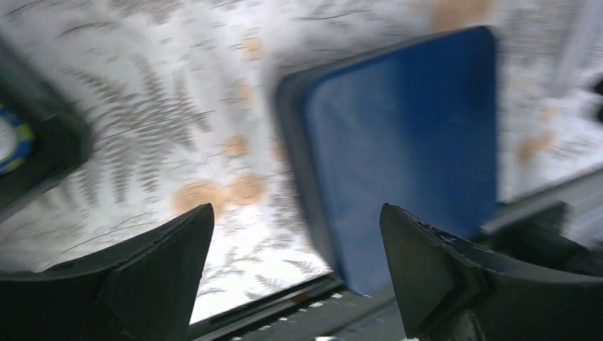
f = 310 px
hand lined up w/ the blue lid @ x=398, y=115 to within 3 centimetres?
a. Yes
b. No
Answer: b.
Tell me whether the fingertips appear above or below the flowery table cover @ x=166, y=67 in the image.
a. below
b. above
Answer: a.
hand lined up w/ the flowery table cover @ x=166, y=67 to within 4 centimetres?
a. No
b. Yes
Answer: a.
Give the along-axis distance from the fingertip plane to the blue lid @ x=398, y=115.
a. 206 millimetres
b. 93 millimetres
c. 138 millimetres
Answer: b.
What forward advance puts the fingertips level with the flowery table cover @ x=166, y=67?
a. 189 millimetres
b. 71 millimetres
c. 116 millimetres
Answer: c.
